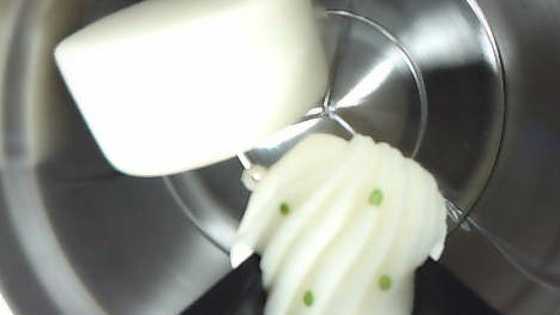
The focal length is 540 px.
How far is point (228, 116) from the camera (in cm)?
11.8
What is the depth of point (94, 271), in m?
0.14
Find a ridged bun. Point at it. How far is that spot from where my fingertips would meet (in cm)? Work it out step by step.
Where the fingertips would meet: at (338, 268), depth ~ 12.3 cm
Ridged bun: at (343, 261), depth ~ 10.2 cm
Forward = object depth - fingertip depth = 10.2 - 12.3 = -2.1 cm
Right of the fingertips ~ 0.1 cm
Down from the fingertips ~ -0.6 cm
Straight-line distance = sqrt(forward**2 + right**2 + down**2) = sqrt((-2.1)**2 + 0.1**2 + (-0.6)**2) = 2.2 cm
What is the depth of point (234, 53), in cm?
11.4
